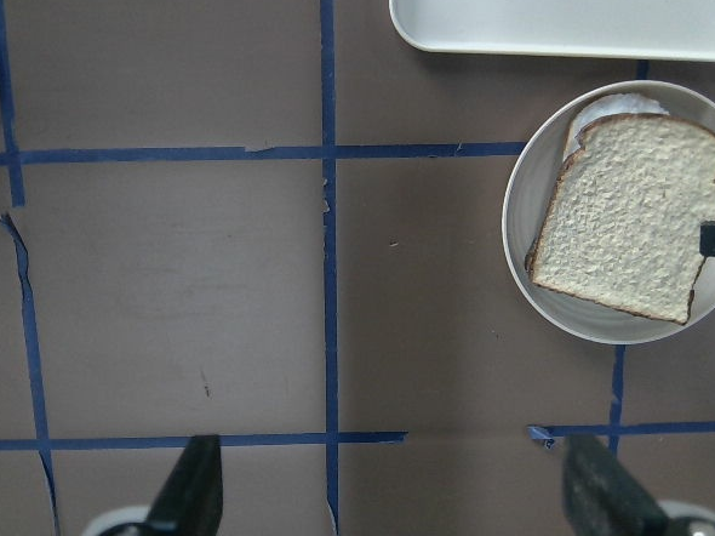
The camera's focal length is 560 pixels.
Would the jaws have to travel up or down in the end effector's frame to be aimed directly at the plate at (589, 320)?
down
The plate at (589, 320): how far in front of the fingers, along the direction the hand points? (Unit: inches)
about 11.4in
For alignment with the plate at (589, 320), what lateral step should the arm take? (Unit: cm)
right 18.2cm
